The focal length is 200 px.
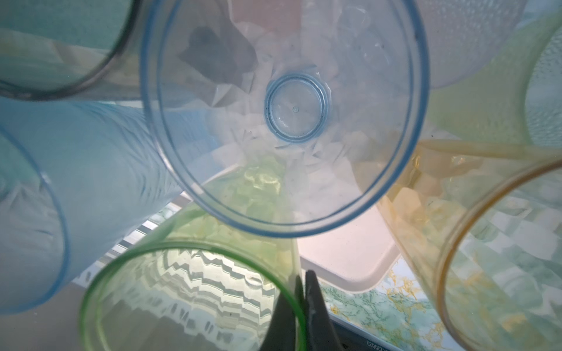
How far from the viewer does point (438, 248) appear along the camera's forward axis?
0.249 feet

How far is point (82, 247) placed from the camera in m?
0.076

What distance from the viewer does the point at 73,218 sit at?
6.9 centimetres

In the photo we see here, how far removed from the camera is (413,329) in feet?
0.847

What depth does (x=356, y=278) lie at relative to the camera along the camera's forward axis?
235 mm

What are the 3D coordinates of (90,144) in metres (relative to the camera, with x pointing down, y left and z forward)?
(-0.010, 0.085, 0.081)

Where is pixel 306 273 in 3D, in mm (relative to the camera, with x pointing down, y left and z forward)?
(44, -4, 89)

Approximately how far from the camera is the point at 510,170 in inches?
2.63

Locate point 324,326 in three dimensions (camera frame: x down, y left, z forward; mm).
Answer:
(47, -9, 62)

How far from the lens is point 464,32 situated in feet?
0.285

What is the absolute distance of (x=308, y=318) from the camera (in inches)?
2.57

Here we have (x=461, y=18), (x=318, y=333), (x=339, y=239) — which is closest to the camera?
(x=318, y=333)

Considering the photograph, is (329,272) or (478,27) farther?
(329,272)

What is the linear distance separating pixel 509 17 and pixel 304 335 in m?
0.150

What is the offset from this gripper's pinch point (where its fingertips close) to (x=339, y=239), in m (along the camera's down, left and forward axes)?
(0.024, -0.049, 0.130)

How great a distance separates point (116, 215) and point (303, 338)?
3.70 inches

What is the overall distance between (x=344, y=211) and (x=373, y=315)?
26.1cm

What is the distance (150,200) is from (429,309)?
0.324 m

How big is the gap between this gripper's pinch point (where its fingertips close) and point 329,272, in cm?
15.9

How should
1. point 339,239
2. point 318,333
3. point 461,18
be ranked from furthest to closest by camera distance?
point 339,239 → point 461,18 → point 318,333

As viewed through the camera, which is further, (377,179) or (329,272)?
(329,272)

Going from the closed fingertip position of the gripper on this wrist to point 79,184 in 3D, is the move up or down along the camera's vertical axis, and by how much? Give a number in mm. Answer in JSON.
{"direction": "up", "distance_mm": 45}

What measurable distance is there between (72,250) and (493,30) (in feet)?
0.621

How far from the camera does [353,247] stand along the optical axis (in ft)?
0.741

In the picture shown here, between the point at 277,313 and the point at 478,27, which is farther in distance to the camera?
the point at 478,27

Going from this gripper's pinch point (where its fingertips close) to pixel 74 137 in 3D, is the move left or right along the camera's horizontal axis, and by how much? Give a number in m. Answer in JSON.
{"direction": "left", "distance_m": 0.084}

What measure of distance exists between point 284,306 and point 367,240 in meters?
0.178
